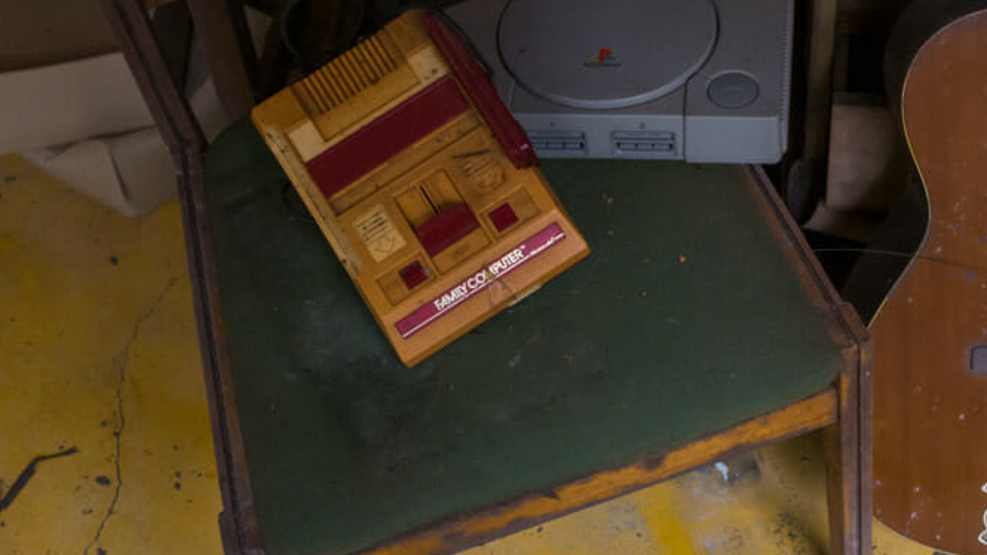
Range to the playstation disc lid?
118 cm
The point at <51, 196> — depth?
161 cm
How far do you reckon the green chair cushion near <515, 373> is from the playstation disc lid near <607, 31>?
28 cm
How much farther from the viewer is the point at <916, 238> than the green chair cushion near <515, 373>?
21 cm
Please report the distance between the lens and the point at <679, 152>.
116 cm
How far from the camera would you say the point at <109, 115> is?
152 cm
How far is the point at <916, 238> to the point at <51, 196>?
90 cm
